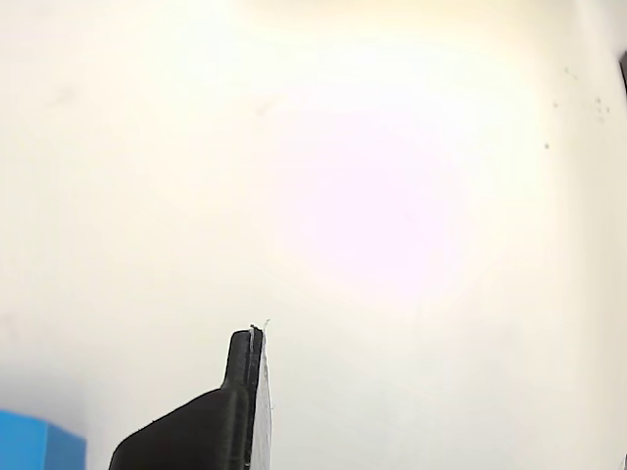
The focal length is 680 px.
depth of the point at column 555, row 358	0.264 m.
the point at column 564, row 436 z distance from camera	0.251 m.
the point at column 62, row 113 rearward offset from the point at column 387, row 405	0.040 m.
